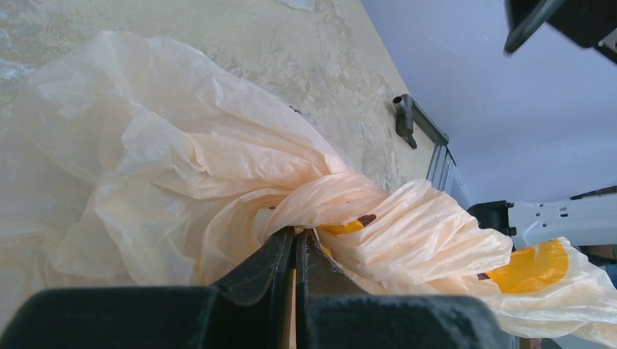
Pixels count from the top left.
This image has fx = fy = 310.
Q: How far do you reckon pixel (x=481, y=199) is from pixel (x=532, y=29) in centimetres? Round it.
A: 77
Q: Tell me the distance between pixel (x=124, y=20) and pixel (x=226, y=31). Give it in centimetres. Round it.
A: 11
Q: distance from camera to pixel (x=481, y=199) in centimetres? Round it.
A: 82
